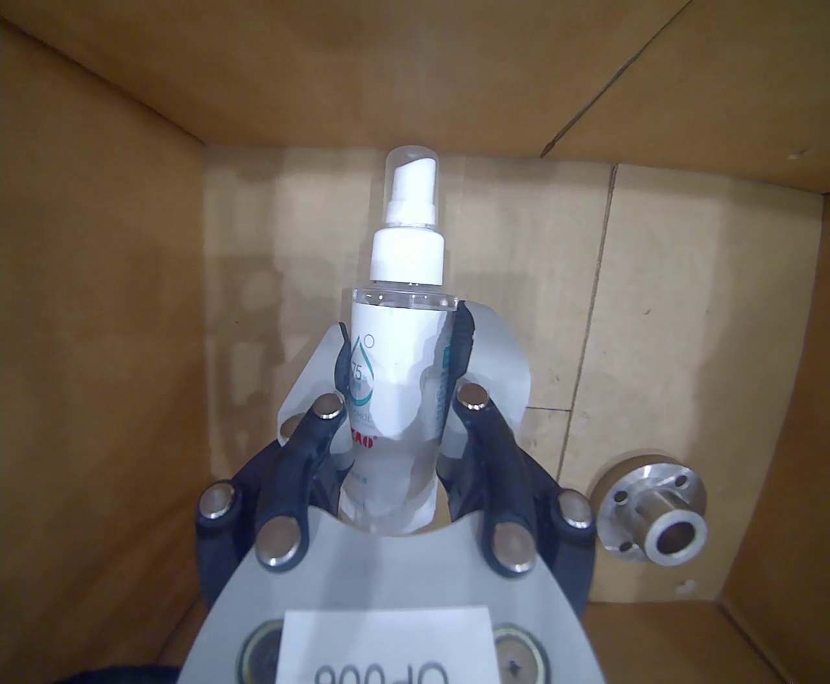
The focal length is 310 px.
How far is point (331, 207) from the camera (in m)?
0.128
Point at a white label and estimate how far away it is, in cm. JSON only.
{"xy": [442, 644], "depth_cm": 4.4}
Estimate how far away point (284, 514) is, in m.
0.060
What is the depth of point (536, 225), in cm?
13.0
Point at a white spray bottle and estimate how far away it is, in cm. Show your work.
Position in the image: (402, 317)
Edge pixels: (350, 336), (449, 344)
Apparent size = sqrt((449 - 350)**2 + (344 - 336)**2) = 99 px
Physical size ~ 3.4 cm
Distance from the camera = focal length * physical size / apparent size = 310 * 3.4 / 99 = 10.6 cm
